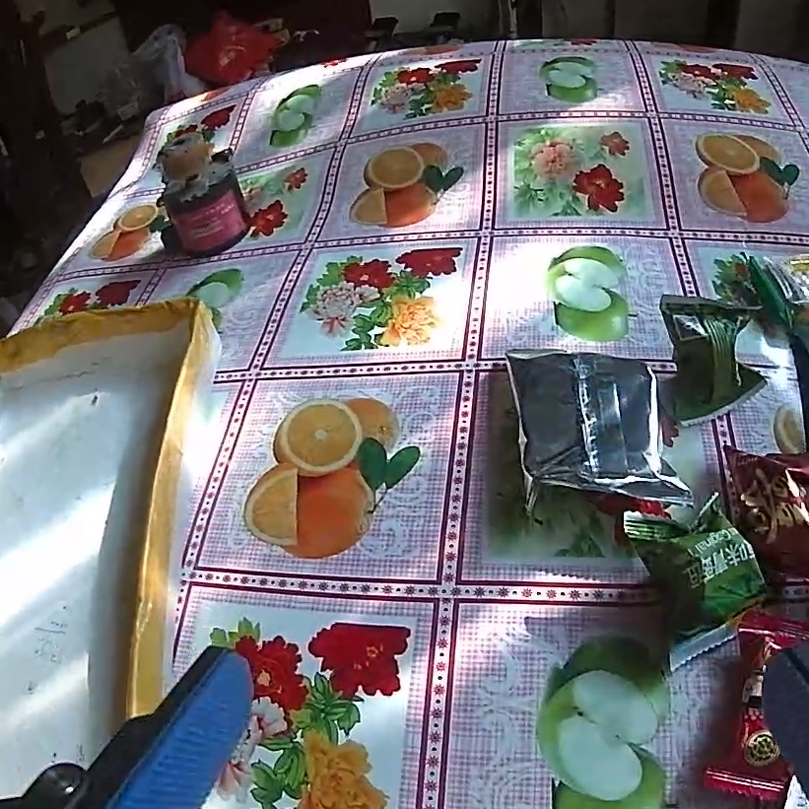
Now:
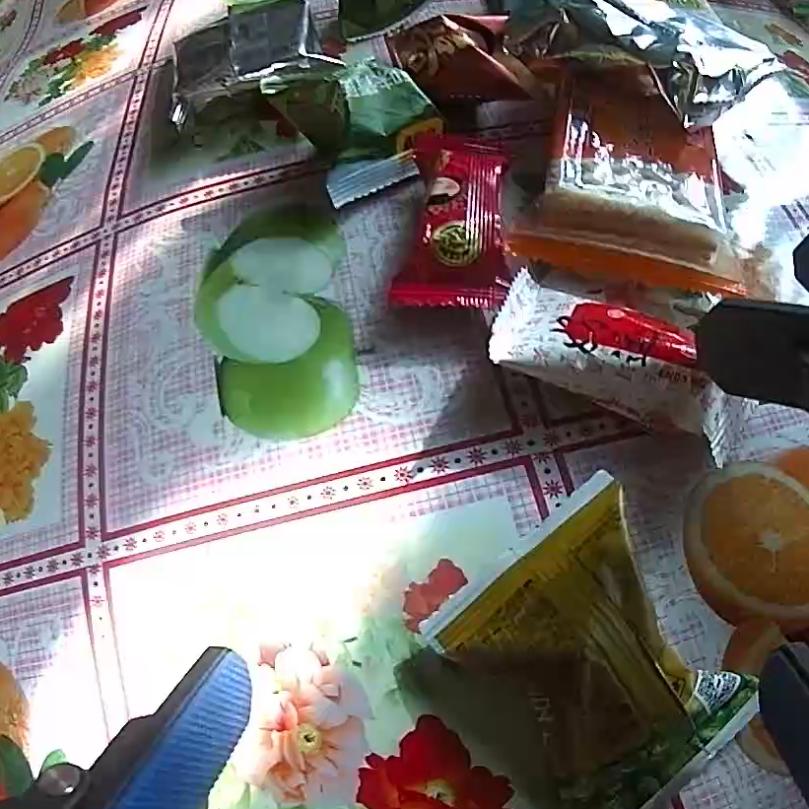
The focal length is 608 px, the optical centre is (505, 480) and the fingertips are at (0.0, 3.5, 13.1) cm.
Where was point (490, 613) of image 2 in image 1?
out of view
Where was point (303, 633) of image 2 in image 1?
out of view
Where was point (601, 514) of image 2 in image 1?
out of view
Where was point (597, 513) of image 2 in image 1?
out of view
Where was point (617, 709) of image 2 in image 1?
out of view
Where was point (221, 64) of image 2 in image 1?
[574, 444]
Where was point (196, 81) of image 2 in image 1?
[546, 450]
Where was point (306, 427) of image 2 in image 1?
out of view
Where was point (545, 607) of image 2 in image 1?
out of view
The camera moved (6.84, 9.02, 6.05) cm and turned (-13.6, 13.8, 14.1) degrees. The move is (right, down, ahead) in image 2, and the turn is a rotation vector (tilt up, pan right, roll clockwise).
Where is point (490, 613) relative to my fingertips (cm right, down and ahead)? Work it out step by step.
Match in image 1: out of view, so can't triangulate
Depth ≈ 12.5 cm
Right of the camera = (x − centre x) × depth / focal length = (490 − 505) × 12.5 / 608 = -0.3 cm
Down from the camera = (y − centre y) × depth / focal length = (613 − 480) × 12.5 / 608 = 2.7 cm
Offset = (right, down, depth) − fingertips = (-0.3, 2.7, 12.5) − (0.0, 3.5, 13.1) = (-0.3, -0.8, -0.6) cm
Between the fingers? yes
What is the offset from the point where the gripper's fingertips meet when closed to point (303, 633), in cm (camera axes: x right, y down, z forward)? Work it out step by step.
Match in image 1: out of view, so can't triangulate
Depth ≈ 13.3 cm
Right of the camera ≈ -4.7 cm
Down from the camera ≈ 3.6 cm
Offset = (right, down, depth) − fingertips = (-4.7, 3.6, 13.3) − (0.0, 3.5, 13.1) = (-4.7, 0.1, 0.2) cm
Between the fingers? maybe
